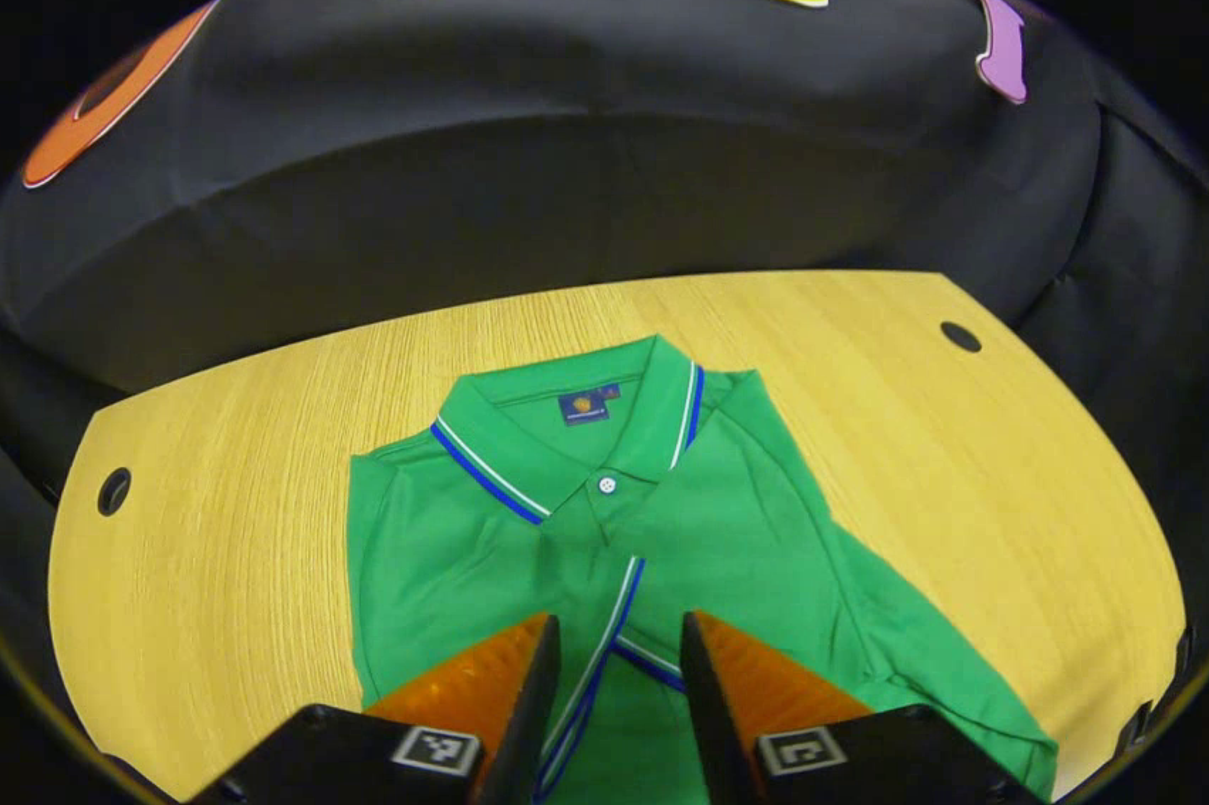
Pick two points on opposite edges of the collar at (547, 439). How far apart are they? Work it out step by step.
Physical size ≈ 14.8 cm
Edge pixels: (455, 459), (700, 407)
Size in pixels = √((700 − 455)² + (459 − 407)²) = 250 px
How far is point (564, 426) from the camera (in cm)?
26.4
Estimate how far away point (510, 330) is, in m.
0.334
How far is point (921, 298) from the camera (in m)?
0.413
